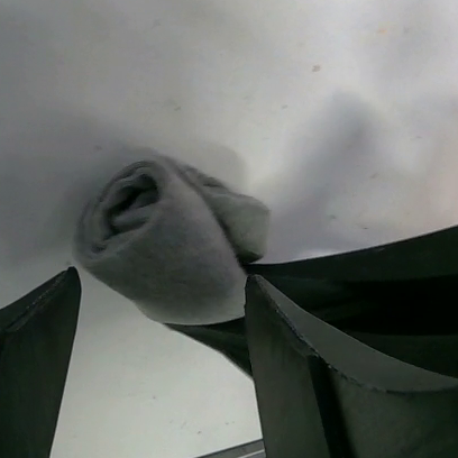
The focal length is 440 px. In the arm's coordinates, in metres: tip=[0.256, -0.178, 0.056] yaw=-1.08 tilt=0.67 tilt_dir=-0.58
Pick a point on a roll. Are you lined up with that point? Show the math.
Roll: at (171, 240)
Where the gripper would land if lowered straight down: (153, 274)
Error right in the picture ≈ 0.005 m
Error up in the picture ≈ 0.014 m
Picture right, in the arm's axes = (cos(yaw), sin(yaw)) = (cos(-1.08), sin(-1.08)) = (0.471, -0.882)
Picture up, in the arm's axes = (-sin(yaw), cos(yaw)) = (0.882, 0.471)
Move = error right × picture right + error up × picture up = 0.005 × (0.471, -0.882) + 0.014 × (0.882, 0.471) = (0.015, 0.002) m
New position = tip + move = (0.256, -0.178) + (0.015, 0.002) = (0.271, -0.176) m
Distance to move = √(0.015² + 0.002²) = 0.015 m
Lined up (within 0.02 m)? 0.015 < 0.02, so yes
